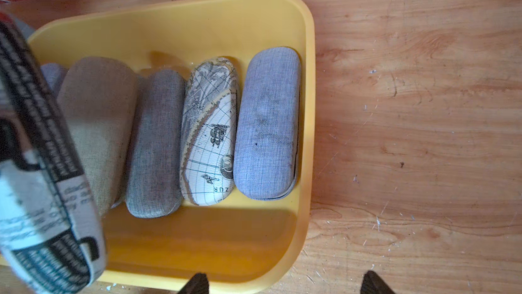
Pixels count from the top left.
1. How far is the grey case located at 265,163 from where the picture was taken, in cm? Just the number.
19.6
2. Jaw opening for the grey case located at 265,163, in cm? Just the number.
6.0
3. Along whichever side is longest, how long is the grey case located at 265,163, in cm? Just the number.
15.4
